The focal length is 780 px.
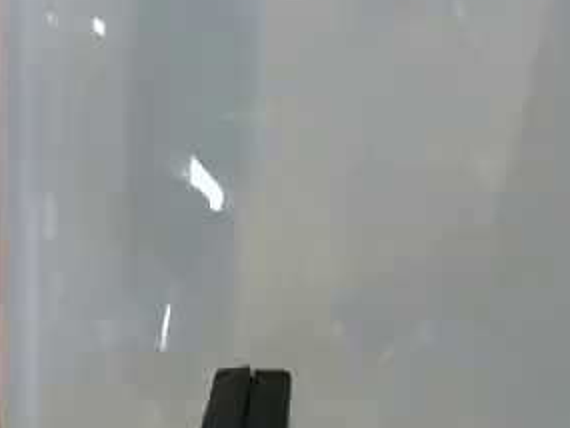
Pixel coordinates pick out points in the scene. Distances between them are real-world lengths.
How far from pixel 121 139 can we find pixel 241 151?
41mm

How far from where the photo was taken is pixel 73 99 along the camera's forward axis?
216 millimetres

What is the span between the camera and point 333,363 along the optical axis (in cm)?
30.3

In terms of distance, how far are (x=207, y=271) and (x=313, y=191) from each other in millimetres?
49

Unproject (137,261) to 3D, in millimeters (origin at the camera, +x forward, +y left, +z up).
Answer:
(279, 52, -16)

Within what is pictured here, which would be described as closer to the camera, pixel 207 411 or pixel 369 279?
pixel 207 411

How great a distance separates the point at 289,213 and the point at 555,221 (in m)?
0.093

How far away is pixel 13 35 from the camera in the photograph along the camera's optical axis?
17.4 cm

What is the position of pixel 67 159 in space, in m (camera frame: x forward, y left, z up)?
(0.218, 0.061, 0.016)

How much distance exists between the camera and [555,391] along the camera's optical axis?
297 mm

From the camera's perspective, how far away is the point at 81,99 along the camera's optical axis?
0.223 metres

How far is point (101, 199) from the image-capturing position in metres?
0.254

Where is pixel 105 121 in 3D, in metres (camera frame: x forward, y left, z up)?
(0.245, 0.057, 0.030)

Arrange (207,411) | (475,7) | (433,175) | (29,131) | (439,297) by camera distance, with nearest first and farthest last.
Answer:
(207,411) → (29,131) → (475,7) → (433,175) → (439,297)

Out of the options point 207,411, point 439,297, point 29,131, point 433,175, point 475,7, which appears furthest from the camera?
point 439,297

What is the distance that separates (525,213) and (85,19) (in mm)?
162

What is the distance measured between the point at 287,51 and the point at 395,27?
36 millimetres

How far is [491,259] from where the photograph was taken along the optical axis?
0.928ft

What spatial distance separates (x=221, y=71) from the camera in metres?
0.253

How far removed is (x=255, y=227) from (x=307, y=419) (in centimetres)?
8.3

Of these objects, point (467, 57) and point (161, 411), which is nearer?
point (467, 57)

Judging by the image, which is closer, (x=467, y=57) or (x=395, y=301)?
(x=467, y=57)

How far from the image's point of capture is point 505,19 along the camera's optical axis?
0.244 meters
